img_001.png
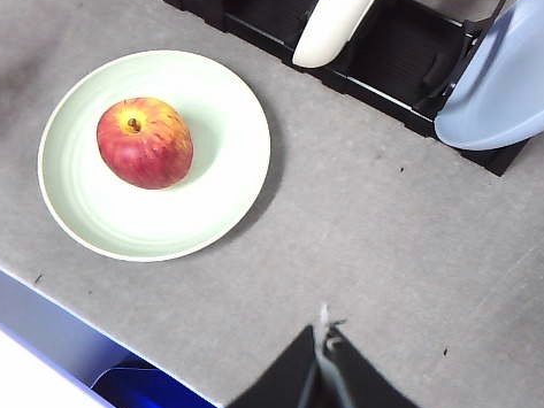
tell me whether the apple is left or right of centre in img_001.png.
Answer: left
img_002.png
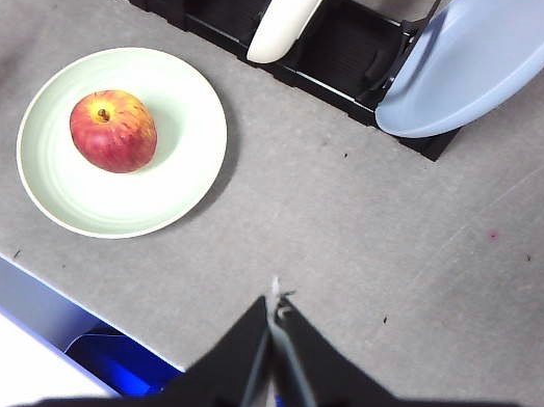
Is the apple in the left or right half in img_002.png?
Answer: left
